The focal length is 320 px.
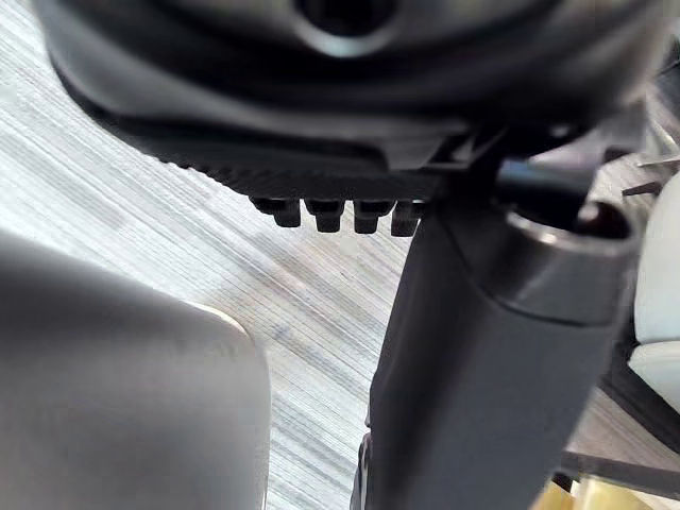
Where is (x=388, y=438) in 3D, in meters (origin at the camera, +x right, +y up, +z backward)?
(0.007, -0.032, -0.060)

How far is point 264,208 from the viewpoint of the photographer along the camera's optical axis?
0.341 feet

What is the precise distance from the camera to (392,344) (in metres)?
0.066

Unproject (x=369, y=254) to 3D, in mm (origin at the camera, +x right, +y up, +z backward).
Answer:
(35, 35, -677)

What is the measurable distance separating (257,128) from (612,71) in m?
0.044

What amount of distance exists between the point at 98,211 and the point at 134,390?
0.494m

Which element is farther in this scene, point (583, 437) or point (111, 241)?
point (583, 437)

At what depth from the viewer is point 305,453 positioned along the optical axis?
0.557 m

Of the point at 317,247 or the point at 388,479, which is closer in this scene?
the point at 388,479

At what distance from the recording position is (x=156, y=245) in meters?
0.543

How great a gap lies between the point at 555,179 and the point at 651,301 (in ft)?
2.763

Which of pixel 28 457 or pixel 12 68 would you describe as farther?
pixel 12 68

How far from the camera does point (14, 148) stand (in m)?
0.500

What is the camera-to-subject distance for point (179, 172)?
1.899 ft

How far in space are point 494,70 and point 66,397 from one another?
0.595 feet

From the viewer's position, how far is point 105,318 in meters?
0.176

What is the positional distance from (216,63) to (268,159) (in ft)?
0.051

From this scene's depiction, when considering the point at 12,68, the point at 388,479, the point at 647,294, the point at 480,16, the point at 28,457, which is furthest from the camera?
the point at 647,294

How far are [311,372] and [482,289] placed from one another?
58.4 cm

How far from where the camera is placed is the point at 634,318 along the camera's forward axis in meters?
0.675

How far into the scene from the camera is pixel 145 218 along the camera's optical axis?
546 mm

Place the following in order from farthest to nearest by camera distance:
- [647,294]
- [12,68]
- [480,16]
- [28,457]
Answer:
[647,294] → [12,68] → [28,457] → [480,16]

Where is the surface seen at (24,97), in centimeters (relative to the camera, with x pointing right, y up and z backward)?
(-55.5, 29.3, -51.9)
